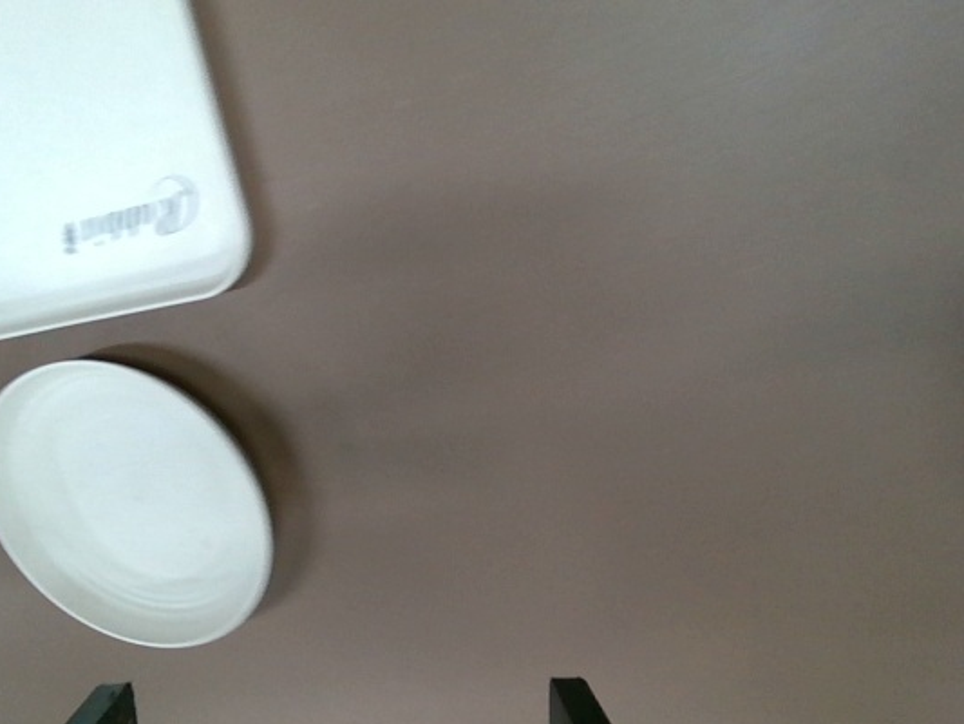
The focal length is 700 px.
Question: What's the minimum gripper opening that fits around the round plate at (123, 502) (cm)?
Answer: 20cm

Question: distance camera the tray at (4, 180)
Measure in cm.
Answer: 38cm

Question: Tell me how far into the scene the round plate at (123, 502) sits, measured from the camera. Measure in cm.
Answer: 45cm

